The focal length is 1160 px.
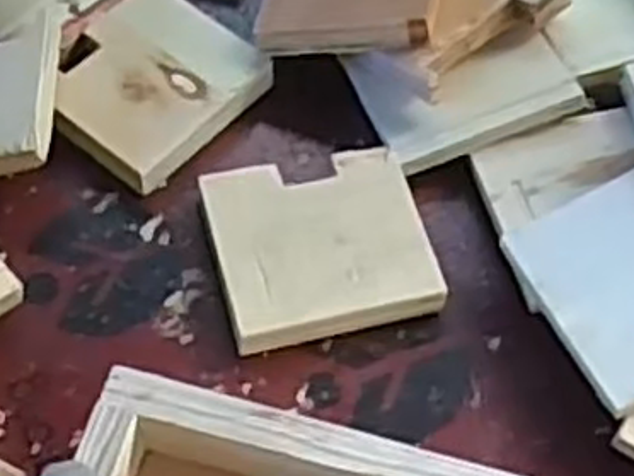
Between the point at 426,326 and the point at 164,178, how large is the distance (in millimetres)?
139

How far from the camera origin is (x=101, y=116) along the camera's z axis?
53.9 cm

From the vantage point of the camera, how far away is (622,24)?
56.1 centimetres

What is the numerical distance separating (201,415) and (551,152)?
23.3 centimetres

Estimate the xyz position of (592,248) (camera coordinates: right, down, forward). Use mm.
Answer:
(113, 4, 492)

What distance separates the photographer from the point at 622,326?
477 mm

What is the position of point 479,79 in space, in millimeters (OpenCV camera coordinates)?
(76, -74, 549)

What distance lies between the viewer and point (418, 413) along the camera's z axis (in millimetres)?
487

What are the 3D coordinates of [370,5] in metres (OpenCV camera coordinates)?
(0.025, -0.108, 0.544)

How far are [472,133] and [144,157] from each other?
0.15m

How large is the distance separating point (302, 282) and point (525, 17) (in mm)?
168

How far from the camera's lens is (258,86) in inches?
22.10

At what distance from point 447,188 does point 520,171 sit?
34mm

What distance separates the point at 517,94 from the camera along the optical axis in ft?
1.79

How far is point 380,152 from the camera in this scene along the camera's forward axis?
0.53 meters

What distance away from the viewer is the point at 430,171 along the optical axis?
537mm

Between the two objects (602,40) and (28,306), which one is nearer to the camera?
(28,306)

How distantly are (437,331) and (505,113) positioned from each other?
0.11 m

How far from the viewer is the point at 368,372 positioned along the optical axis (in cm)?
49.7

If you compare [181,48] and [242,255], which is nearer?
[242,255]

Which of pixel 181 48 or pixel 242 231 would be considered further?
pixel 181 48
